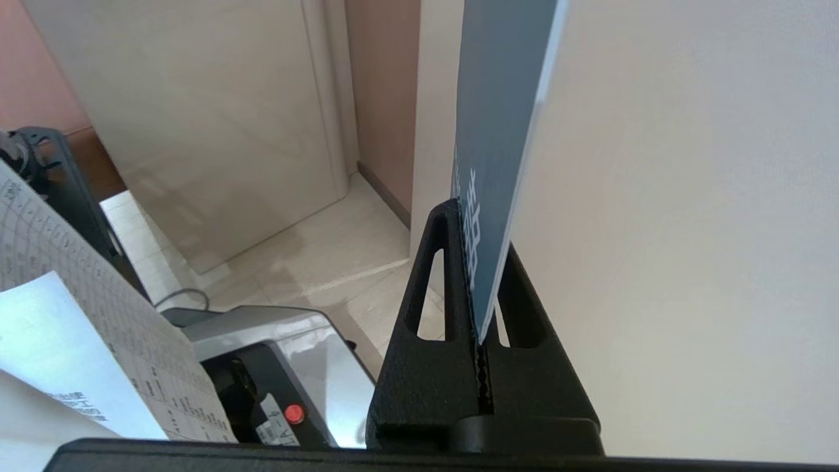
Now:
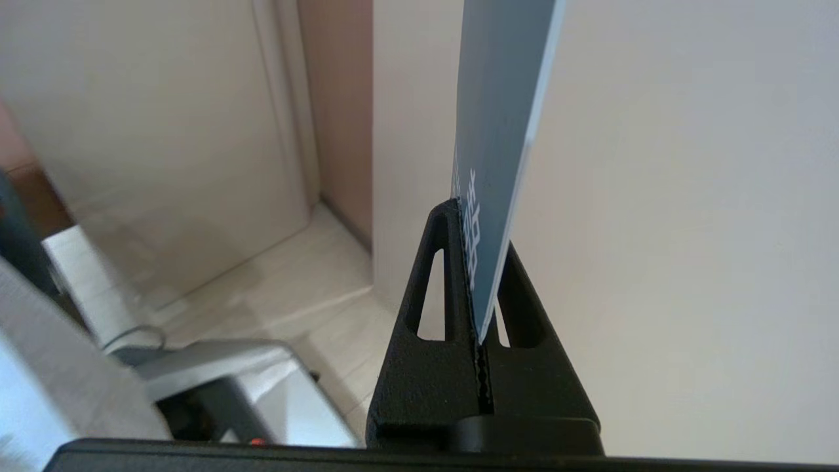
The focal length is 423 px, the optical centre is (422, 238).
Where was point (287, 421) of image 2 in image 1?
[326, 386]
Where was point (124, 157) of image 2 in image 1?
[171, 123]
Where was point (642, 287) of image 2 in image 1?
[702, 273]
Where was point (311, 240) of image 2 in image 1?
[349, 210]
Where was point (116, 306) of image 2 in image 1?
[163, 269]
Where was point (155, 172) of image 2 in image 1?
[200, 139]
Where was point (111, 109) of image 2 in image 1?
[159, 76]
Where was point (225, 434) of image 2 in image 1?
[265, 398]
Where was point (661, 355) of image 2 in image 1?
[716, 345]
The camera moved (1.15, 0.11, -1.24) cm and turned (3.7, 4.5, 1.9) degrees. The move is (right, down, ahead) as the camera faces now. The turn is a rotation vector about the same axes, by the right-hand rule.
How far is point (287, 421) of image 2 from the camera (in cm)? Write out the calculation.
Same point in image 1: (326, 386)
Lens distortion: small
Without the rotation = (326, 386) rotated by (-3.7, -4.5, -1.9) degrees = (293, 425)
Shift in x = 293 - 287 = 6 px, too small to triangulate
Estimated depth ≈ 64.9 cm
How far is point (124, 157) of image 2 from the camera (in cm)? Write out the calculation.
Same point in image 1: (171, 123)
Lens distortion: small
Without the rotation = (171, 123) rotated by (-3.7, -4.5, -1.9) degrees = (125, 156)
Shift in x = 125 - 124 = 1 px, too small to triangulate
Estimated depth ≈ 69.3 cm
